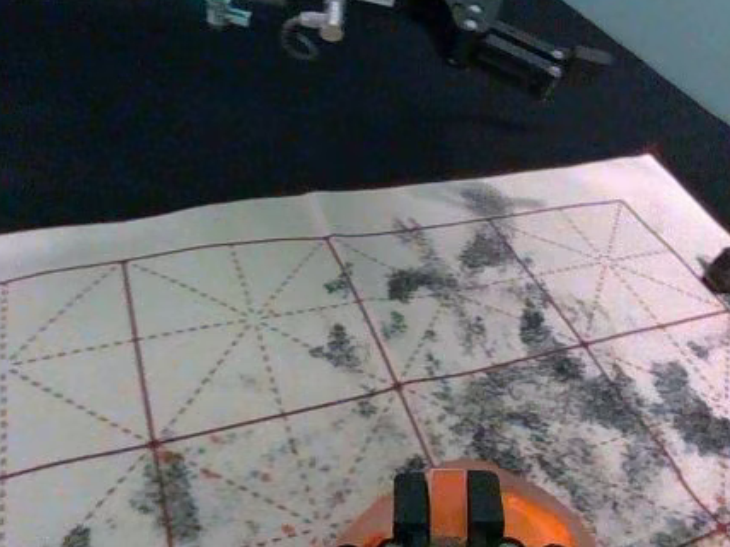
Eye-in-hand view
- If I'm looking through this camera, how far away is the dish at (567, 530)?
- 9.0 inches
- If I'm looking through this camera, how far away is the point at (411, 232)?
- 14.4 inches
- If I'm looking through this camera, how far away is the small block at (451, 505)?
- 5.9 inches
- If I'm looking through this camera, how far away is the point at (270, 130)?
- 16.6 inches
- If I'm looking through this camera, how far away is the point at (179, 237)?
- 13.4 inches
- If I'm looking through this camera, how far away is the point at (9, 253)?
- 12.6 inches
